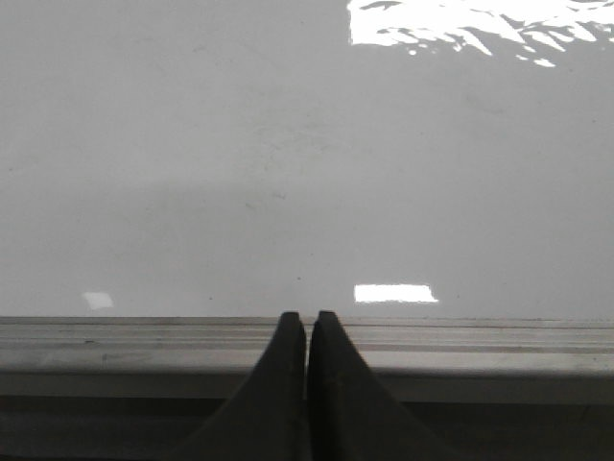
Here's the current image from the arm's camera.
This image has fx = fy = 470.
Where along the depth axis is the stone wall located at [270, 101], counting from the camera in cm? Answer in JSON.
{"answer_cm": null}

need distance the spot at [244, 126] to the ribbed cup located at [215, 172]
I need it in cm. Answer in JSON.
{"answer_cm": null}

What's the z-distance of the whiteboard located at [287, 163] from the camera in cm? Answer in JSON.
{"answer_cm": 19.2}

